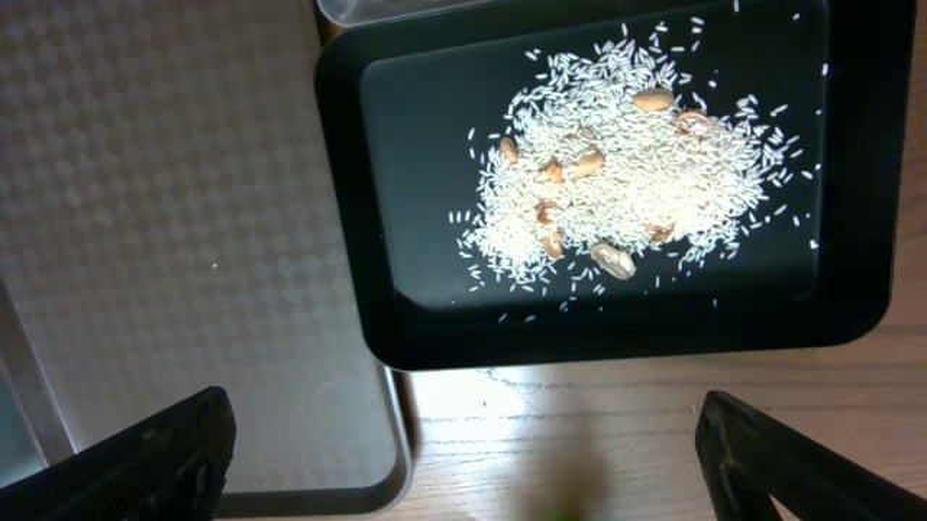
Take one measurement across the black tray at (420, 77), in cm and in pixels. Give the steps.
Physical size ≈ 27.7 cm
Edges: (336, 192), (900, 161)
Size in pixels = √((900 - 336)² + (192 - 161)²) = 565 px
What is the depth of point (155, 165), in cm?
30.3
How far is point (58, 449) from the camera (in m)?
0.375
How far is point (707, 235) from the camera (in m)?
0.267
